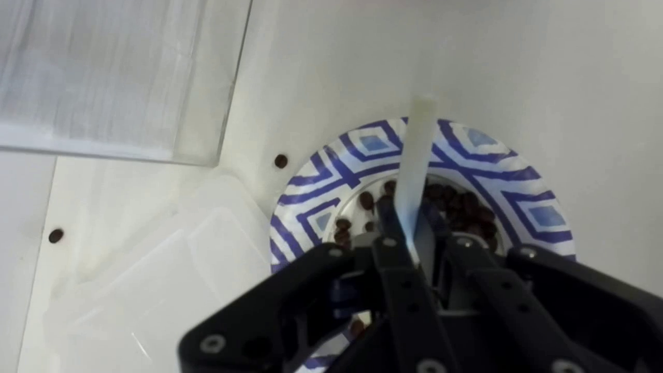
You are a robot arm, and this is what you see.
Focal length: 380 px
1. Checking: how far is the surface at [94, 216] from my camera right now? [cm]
26.5 centimeters
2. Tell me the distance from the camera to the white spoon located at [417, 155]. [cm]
15.5 centimeters
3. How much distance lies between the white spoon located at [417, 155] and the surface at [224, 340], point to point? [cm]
10.3 centimeters
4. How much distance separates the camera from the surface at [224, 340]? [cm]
8.4 centimeters
